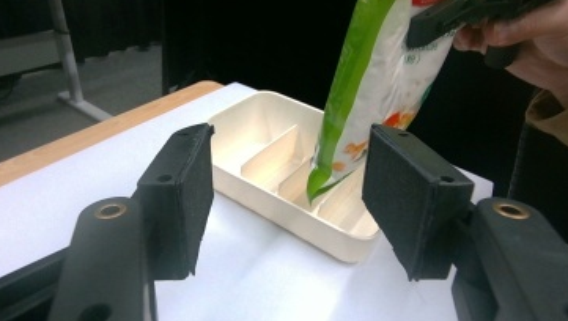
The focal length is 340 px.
Give the depth of the spot at (320, 46) relative to the camera. (in millimetres) Answer: ~1076 millimeters
Depth reading at the spot at (170, 84) in millimetres? Answer: ~1467 millimeters
Find the depth of the spot at (25, 225). (in millimetres) Answer: ~340 millimeters
Let me know the depth of the spot at (88, 18). (in millimetres) Answer: ~2017 millimeters
Of the two, the spot at (10, 254) and the spot at (188, 255), which is closest to the camera? Answer: the spot at (188, 255)
